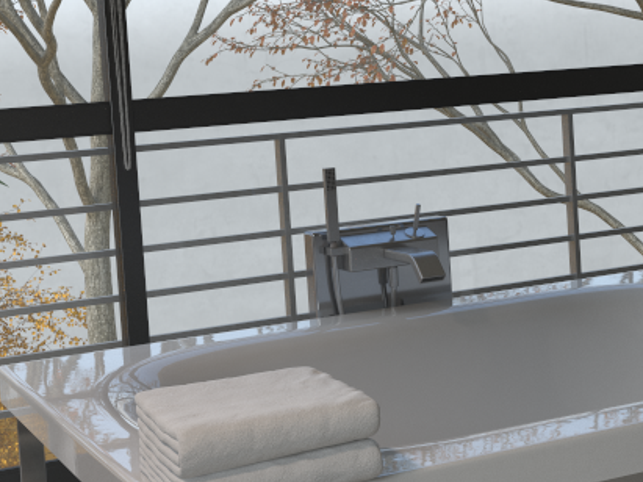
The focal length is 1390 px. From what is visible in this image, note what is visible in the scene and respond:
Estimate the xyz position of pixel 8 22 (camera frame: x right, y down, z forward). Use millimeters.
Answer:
(-3330, -2328, 14780)

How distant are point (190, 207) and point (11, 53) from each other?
906 millimetres

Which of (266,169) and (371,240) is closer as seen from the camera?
(371,240)

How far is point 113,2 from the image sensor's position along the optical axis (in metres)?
3.85

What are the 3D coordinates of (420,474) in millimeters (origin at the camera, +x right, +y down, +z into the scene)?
(154, 363, 2190)

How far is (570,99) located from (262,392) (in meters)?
4.19

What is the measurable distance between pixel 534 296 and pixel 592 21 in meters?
2.91

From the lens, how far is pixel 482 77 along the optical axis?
4366 millimetres

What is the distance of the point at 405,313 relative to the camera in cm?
353

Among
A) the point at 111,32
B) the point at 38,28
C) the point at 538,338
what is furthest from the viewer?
the point at 38,28

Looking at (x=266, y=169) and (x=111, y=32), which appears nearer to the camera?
(x=111, y=32)

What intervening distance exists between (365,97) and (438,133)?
5.51ft

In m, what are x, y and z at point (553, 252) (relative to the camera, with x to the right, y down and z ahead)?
(1.02, 0.05, 6.12)

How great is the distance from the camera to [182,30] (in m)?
5.51

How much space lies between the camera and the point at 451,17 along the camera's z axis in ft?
19.5

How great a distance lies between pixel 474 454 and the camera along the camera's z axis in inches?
88.4

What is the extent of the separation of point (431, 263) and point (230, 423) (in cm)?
147

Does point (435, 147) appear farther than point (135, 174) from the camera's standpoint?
Yes

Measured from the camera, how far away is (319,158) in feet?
18.5

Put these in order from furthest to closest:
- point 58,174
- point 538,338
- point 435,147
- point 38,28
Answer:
point 38,28
point 435,147
point 58,174
point 538,338

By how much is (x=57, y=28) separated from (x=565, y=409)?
9.08 feet

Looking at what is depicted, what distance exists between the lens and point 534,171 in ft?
19.8

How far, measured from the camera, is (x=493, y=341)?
3.54m
